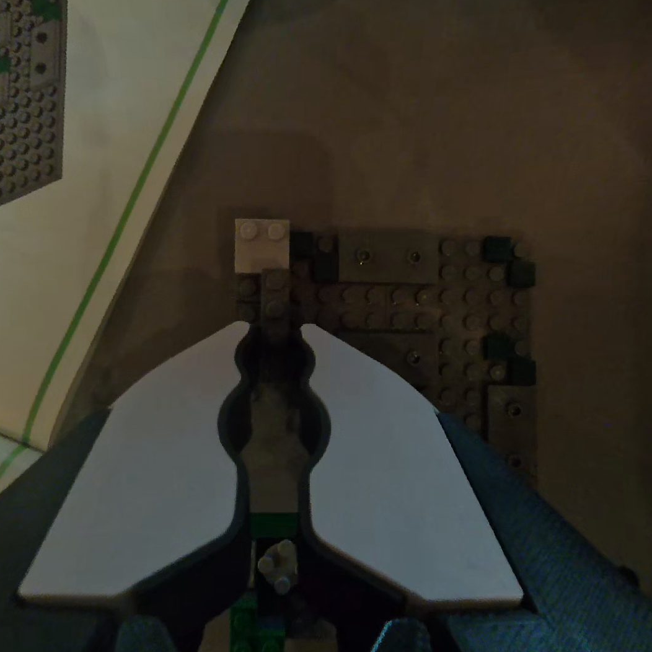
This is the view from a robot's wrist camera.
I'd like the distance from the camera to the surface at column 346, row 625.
Approx. 0.070m.
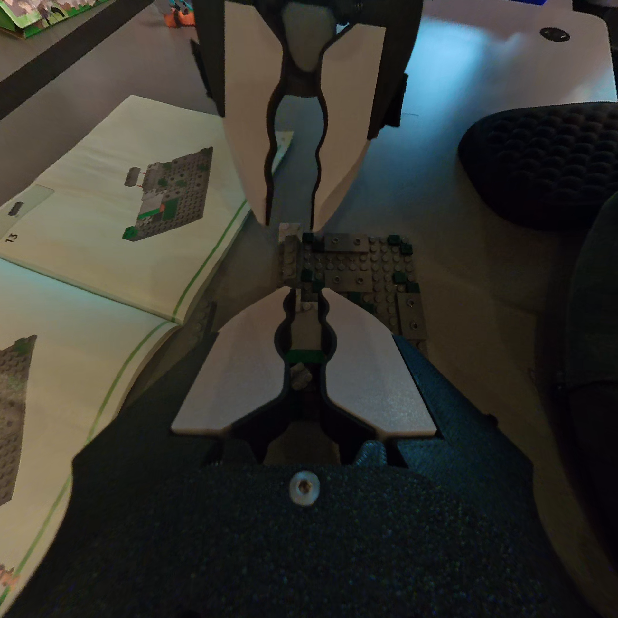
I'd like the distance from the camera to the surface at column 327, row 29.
Approx. 0.125m.
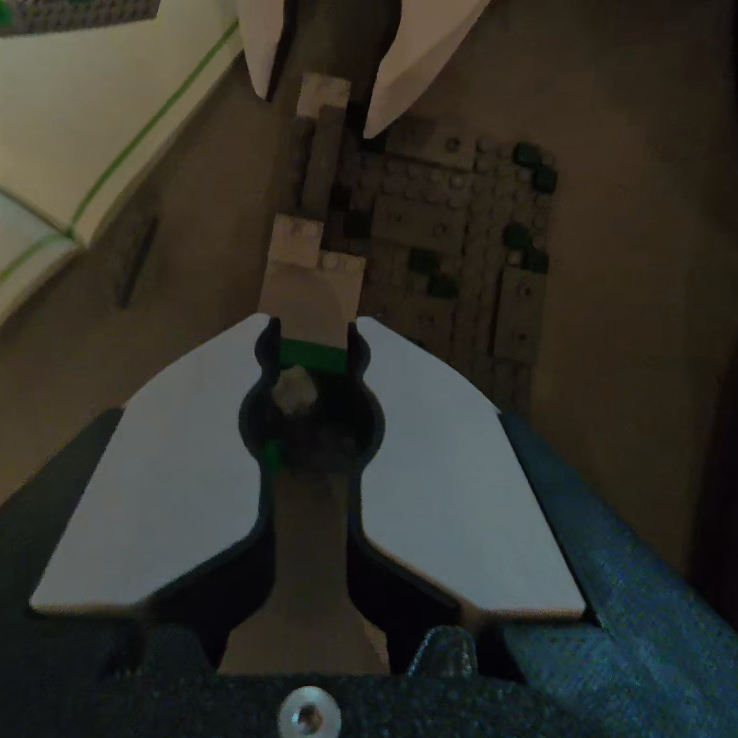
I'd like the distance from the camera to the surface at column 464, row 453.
Approx. 0.088m.
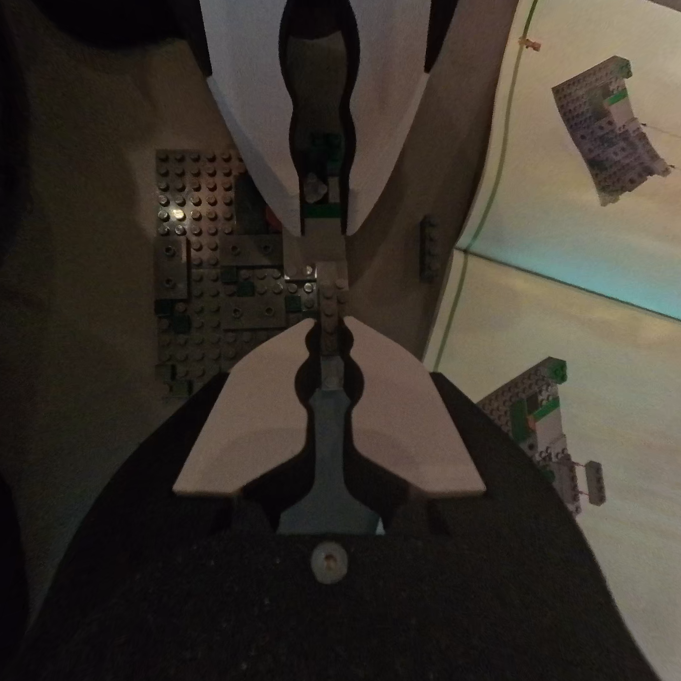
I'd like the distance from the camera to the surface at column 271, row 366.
Approx. 0.097m.
